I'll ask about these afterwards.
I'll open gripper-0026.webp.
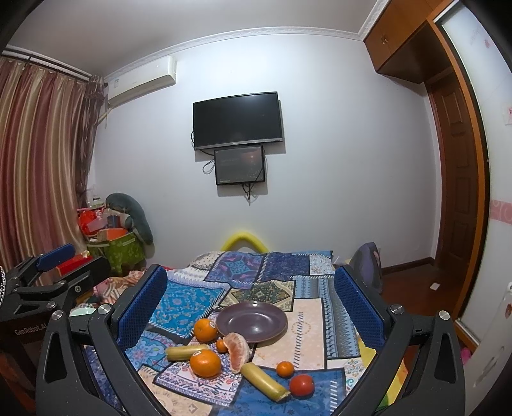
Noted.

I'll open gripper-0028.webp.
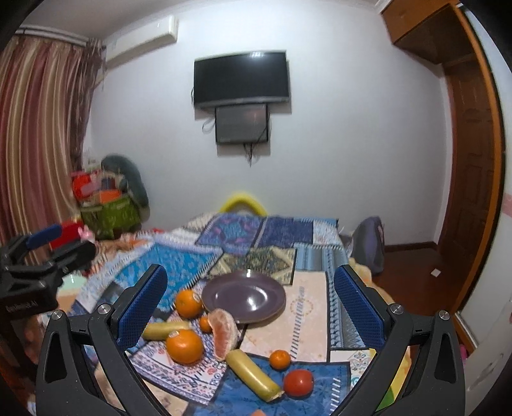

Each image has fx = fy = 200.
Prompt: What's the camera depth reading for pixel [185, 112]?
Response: 1.41 m.

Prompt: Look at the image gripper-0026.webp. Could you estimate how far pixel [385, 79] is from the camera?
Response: 1.29 m.

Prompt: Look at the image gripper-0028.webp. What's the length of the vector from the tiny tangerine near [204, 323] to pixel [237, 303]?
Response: 0.10 m.

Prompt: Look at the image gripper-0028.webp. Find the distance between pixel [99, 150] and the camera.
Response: 1.58 m.

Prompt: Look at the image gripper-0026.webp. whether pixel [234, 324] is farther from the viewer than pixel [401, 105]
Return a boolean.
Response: False

